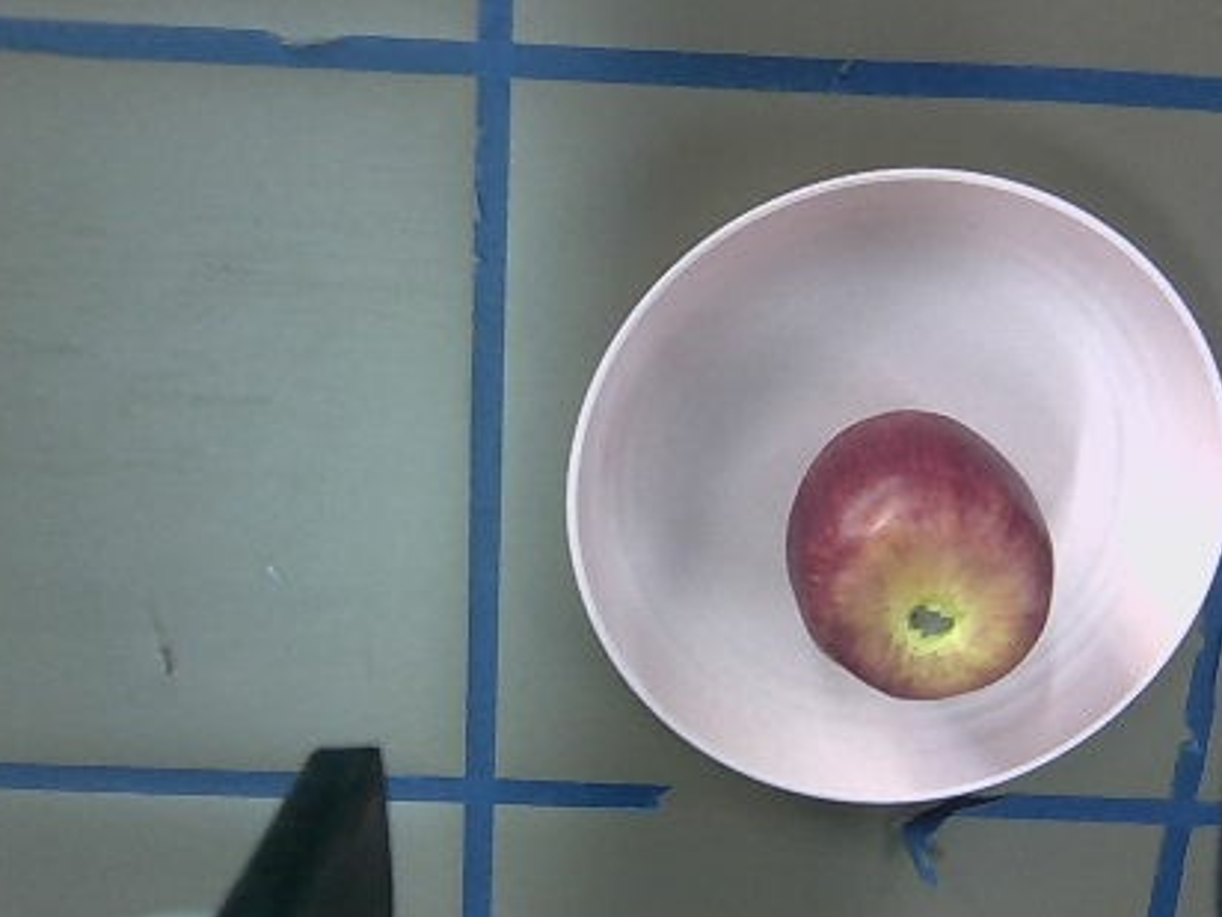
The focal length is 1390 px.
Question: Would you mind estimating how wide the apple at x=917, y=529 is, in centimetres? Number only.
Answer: 6.9

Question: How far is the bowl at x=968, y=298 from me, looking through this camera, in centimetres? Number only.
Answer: 41.1

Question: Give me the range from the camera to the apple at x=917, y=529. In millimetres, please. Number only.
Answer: 360

